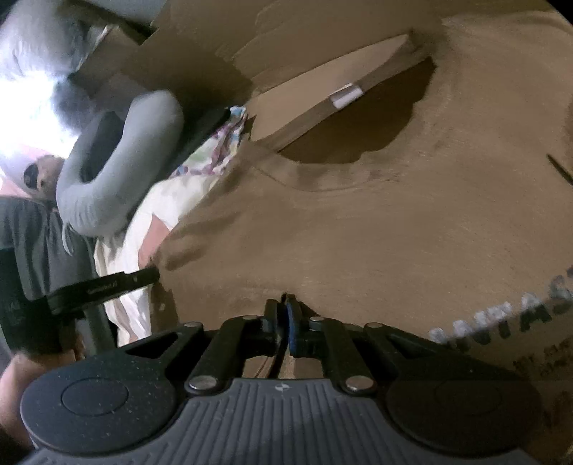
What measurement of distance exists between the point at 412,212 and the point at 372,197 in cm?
2.6

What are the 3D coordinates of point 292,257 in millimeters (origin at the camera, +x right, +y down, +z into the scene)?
(3, 8, 174)

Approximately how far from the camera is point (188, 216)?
26.0 centimetres

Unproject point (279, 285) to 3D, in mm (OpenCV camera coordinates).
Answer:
(-6, 27, 174)

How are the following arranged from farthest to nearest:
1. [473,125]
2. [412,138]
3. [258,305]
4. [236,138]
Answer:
[236,138]
[258,305]
[412,138]
[473,125]

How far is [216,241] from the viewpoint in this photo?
0.783 ft

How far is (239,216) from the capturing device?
228mm

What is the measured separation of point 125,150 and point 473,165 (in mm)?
376

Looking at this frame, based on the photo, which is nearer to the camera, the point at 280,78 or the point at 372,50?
the point at 372,50

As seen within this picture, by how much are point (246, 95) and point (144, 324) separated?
38.9 centimetres

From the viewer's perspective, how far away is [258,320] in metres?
0.100

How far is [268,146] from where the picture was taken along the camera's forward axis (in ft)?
0.731

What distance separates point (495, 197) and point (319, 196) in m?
0.107

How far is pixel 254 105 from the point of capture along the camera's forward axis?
39.4 cm

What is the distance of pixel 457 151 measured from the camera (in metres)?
0.110

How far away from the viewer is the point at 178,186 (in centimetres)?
30.2

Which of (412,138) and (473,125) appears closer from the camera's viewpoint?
(473,125)

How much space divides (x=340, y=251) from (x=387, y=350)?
0.083 m

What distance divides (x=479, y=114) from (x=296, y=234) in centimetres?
13.8

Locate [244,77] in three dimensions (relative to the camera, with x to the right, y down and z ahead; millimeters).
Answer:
(-70, -267, 361)

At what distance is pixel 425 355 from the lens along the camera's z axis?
0.225 ft

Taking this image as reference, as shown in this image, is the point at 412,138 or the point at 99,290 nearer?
the point at 412,138

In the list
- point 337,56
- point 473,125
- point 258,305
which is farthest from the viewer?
point 337,56
